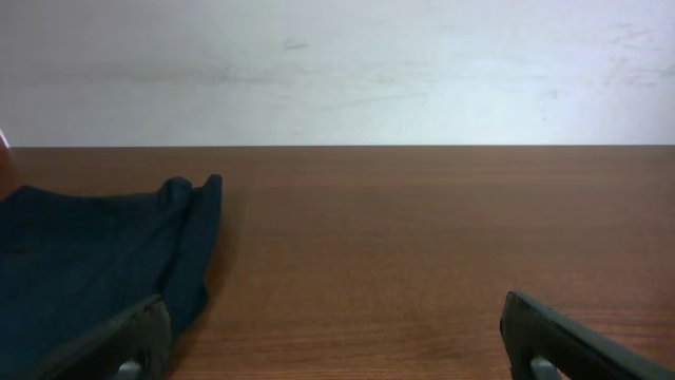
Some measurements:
Tell me which way, left or right, the TCP should go for the dark bluish cloth at (101,251). -> To reach the dark bluish cloth at (101,251), the hand has to go left.
